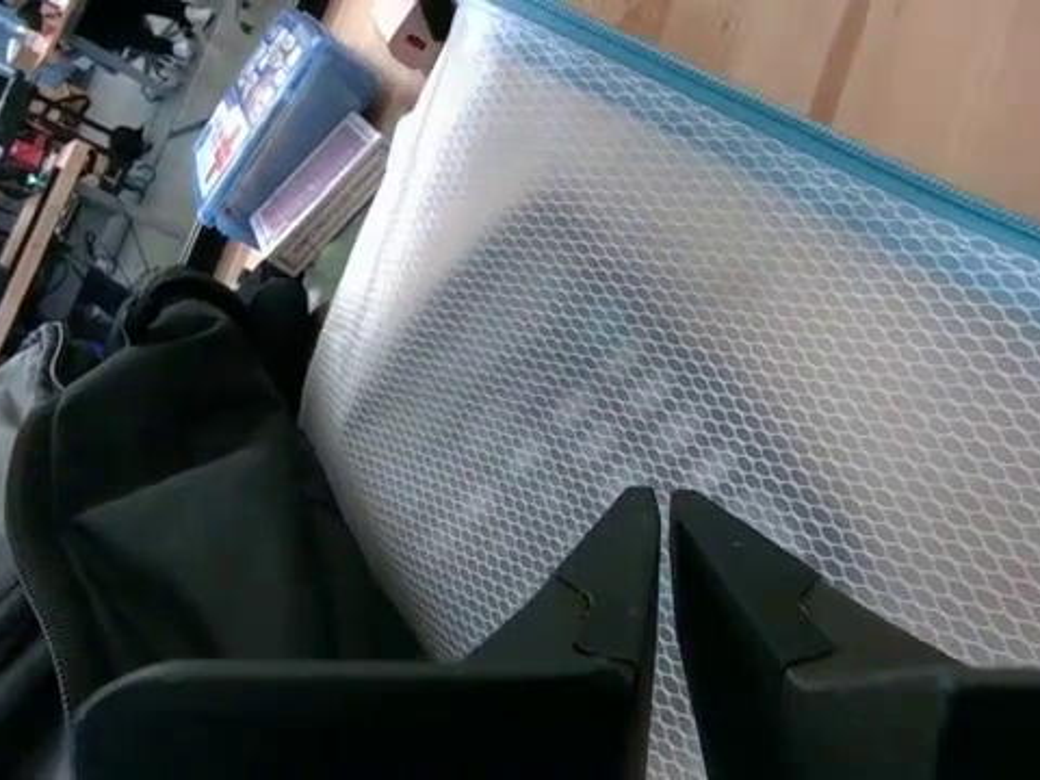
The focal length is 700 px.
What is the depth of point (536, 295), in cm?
21.5
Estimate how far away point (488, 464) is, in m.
0.215
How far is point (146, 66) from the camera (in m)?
3.933
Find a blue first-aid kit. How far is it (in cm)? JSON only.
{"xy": [308, 85], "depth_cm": 40.5}
